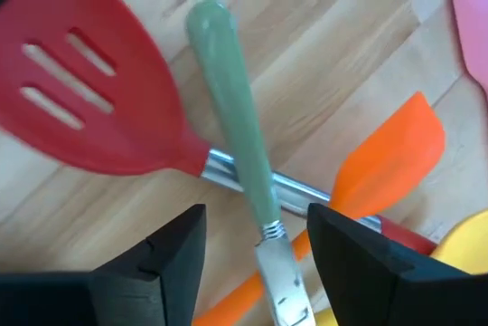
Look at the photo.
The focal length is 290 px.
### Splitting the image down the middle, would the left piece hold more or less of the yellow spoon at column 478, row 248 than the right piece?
less

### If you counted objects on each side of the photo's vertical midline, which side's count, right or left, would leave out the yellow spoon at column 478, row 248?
left

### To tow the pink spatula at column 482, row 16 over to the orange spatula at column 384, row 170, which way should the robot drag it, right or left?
left

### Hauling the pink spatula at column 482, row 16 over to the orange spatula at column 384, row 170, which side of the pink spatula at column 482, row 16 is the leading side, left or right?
left

